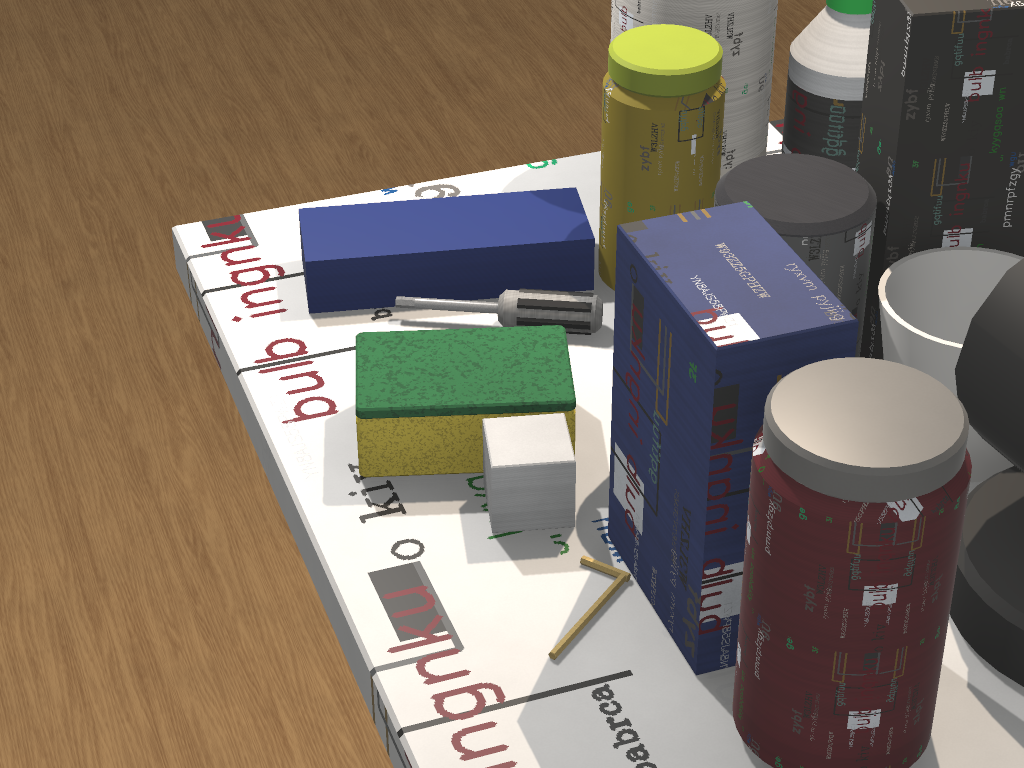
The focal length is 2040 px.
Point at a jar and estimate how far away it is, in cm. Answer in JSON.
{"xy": [658, 129], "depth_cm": 99.4}
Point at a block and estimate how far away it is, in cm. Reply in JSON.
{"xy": [445, 248], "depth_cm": 104.5}
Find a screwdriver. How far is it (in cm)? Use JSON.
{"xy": [527, 308], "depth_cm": 102.5}
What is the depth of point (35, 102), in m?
2.689
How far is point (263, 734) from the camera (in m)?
1.713
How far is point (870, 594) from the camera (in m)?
0.713
